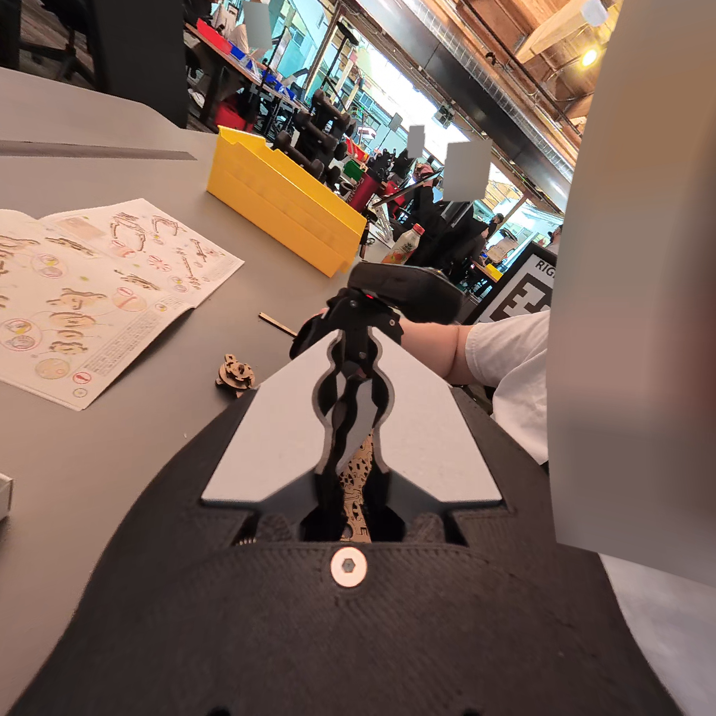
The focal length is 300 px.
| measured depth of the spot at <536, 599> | 4.6 cm |
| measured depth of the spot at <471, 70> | 459.3 cm |
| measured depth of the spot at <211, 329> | 30.3 cm |
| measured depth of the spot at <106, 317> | 22.5 cm |
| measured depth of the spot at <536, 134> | 490.6 cm |
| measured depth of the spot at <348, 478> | 27.1 cm |
